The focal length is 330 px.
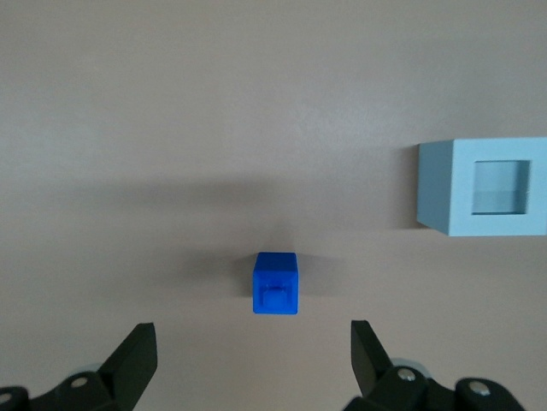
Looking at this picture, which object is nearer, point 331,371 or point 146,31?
point 146,31

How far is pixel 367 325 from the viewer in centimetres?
13.0

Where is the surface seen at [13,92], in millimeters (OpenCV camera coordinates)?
(-302, -129, 373)

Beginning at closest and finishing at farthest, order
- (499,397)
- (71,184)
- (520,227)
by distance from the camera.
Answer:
(499,397)
(520,227)
(71,184)

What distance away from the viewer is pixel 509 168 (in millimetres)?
302

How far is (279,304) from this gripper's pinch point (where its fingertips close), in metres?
0.172

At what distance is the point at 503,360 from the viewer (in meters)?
0.404

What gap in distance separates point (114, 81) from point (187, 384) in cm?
37.8

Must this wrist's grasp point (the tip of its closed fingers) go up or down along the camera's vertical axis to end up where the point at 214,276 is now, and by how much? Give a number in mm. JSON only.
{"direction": "down", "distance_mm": 31}

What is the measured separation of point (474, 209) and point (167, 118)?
1.098 ft

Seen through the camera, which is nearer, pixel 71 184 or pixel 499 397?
pixel 499 397

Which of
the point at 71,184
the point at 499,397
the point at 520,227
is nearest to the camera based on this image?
the point at 499,397

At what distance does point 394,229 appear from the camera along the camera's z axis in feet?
1.261

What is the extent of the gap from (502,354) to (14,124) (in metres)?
0.647

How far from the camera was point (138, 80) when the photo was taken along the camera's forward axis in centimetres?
36.8

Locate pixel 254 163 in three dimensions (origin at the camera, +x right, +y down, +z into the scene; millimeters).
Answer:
(-26, -49, 378)

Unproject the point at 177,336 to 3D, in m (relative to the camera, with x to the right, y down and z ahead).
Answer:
(-0.125, 0.163, 0.411)

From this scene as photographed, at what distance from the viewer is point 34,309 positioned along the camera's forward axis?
0.411 meters

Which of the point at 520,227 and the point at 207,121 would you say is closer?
the point at 520,227

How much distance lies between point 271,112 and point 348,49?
10.8cm

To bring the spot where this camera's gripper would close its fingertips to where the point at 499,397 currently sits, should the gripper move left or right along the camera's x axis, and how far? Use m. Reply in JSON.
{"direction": "right", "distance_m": 0.067}

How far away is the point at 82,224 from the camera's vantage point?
39.3 centimetres

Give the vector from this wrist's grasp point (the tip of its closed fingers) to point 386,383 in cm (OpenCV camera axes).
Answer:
(4.0, -0.4, -6.3)

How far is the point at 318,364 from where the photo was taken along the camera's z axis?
411mm

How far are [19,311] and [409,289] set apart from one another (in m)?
0.486

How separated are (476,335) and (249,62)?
42.1 centimetres

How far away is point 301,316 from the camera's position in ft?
1.322
